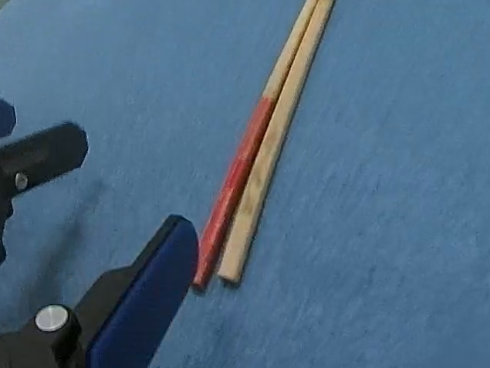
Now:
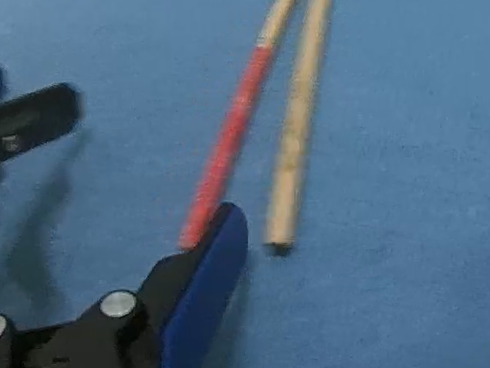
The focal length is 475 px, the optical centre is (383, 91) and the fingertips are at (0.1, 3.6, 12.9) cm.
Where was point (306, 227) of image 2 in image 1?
[303, 261]
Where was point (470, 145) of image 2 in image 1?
[460, 181]
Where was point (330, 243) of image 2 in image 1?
[323, 275]
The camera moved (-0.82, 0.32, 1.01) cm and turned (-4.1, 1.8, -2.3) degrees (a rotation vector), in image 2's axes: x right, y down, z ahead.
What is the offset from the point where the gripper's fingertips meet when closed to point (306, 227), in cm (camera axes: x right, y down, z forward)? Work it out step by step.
Match in image 1: (303, 261)
Lens distortion: too large to triangulate
Depth ≈ 12.9 cm
Right of the camera = (x − centre x) × depth ÷ focal length = (306 − 383) × 12.9 ÷ 475 = -2.1 cm
Down from the camera = (y − centre y) × depth ÷ focal length = (227 − 91) × 12.9 ÷ 475 = 3.7 cm
Offset = (right, down, depth) − fingertips = (-2.1, 3.7, 12.9) − (0.1, 3.6, 12.9) = (-2.2, 0.1, 0.0) cm
If I closed now, would that point be between the fingertips? maybe
